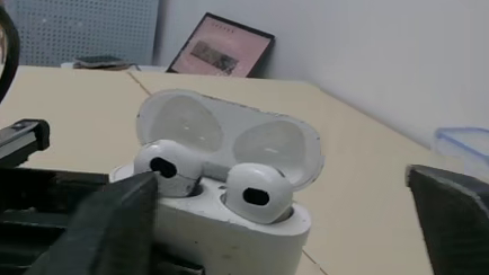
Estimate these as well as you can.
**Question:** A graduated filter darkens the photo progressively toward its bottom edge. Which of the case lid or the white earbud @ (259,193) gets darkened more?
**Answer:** The white earbud

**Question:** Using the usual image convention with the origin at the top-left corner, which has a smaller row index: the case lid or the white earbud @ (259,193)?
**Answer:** The case lid

